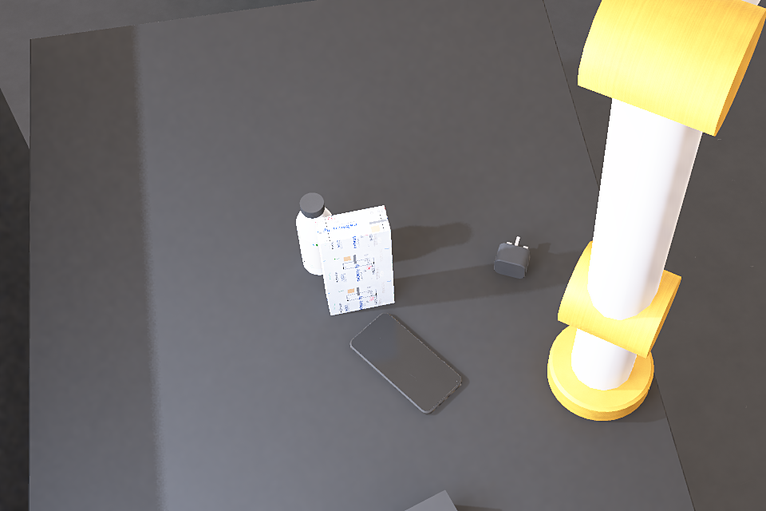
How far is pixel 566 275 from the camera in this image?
1.575m

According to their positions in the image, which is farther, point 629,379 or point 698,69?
point 629,379

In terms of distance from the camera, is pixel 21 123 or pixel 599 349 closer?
pixel 599 349

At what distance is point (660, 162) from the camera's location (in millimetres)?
962

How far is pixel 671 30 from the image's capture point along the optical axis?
834 millimetres

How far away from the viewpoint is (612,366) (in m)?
1.396

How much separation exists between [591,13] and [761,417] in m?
1.062

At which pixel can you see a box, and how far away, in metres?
(356, 259), 1.452 metres

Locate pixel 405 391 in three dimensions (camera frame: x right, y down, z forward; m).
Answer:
(0.028, 0.168, 1.487)

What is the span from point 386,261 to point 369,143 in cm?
28.2

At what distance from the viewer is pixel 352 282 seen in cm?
149.5

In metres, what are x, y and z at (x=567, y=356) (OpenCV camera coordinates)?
(0.227, 0.124, 1.475)

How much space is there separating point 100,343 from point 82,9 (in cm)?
157.1

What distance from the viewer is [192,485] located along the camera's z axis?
1.442 m

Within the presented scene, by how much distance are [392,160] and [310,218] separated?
0.773 feet

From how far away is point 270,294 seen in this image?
1.575m

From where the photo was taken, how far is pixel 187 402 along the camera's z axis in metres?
1.498

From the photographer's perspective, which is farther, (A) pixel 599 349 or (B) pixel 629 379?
(B) pixel 629 379
